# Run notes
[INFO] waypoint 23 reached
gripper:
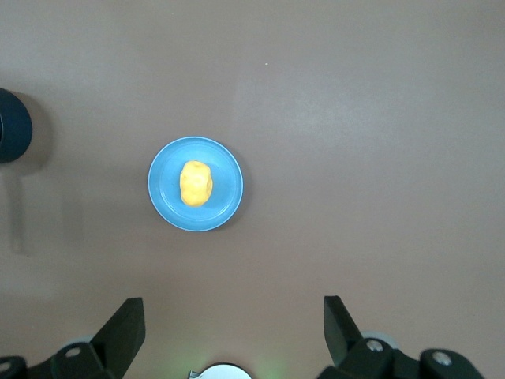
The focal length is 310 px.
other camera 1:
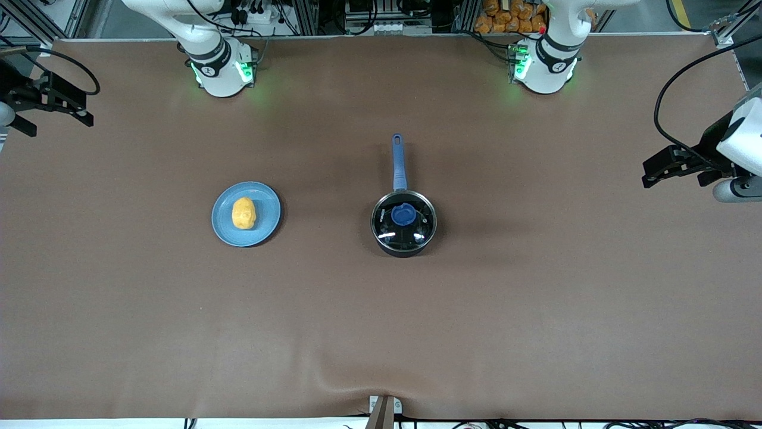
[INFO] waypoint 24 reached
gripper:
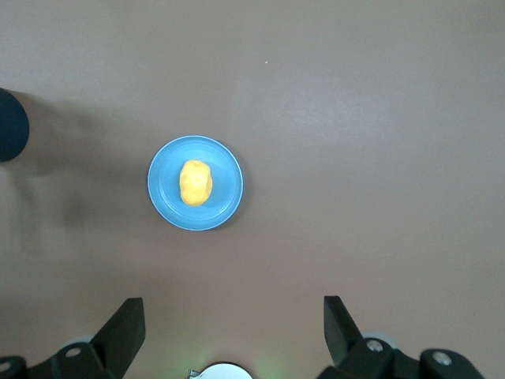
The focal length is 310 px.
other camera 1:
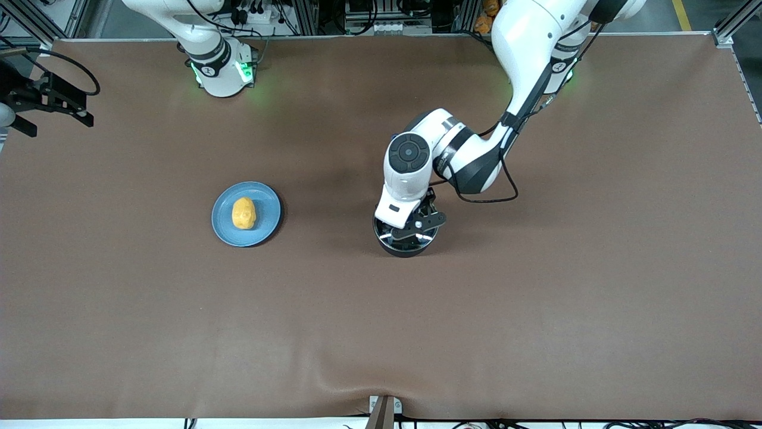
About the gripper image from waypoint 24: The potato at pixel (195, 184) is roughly 6.6 centimetres across.
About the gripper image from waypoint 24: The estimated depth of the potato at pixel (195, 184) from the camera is 60.4 centimetres.
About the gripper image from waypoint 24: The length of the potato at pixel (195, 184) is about 9.3 centimetres.
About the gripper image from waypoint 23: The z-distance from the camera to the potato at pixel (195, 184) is 60.6 centimetres.
